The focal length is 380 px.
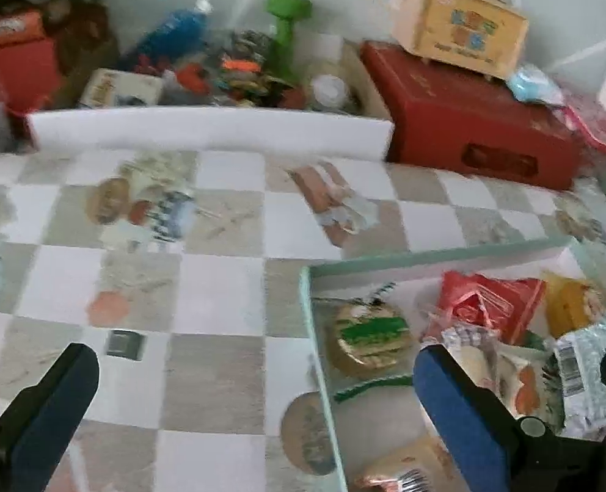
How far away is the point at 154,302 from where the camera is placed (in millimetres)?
243

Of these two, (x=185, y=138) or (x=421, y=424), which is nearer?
(x=421, y=424)

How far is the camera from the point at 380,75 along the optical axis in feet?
1.650

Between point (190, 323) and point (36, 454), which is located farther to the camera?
point (190, 323)

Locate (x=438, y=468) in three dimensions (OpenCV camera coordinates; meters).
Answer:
(0.073, 0.112, 0.159)

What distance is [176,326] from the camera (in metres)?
0.234

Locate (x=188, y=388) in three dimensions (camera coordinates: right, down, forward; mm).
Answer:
(-67, 87, 208)

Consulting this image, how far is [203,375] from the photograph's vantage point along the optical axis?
21.5 cm

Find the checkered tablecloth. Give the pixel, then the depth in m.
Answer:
(193, 309), 0.245 m

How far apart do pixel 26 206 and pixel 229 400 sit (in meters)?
0.246

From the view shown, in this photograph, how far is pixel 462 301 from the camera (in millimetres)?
234

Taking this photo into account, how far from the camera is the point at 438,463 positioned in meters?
0.161

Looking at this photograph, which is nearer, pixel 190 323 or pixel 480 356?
pixel 480 356

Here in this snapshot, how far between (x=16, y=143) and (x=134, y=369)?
46.7cm

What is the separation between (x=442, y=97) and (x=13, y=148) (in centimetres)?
62.7

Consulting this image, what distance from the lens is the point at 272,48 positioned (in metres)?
0.538

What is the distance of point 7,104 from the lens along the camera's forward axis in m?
0.399

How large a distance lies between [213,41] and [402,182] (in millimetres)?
408
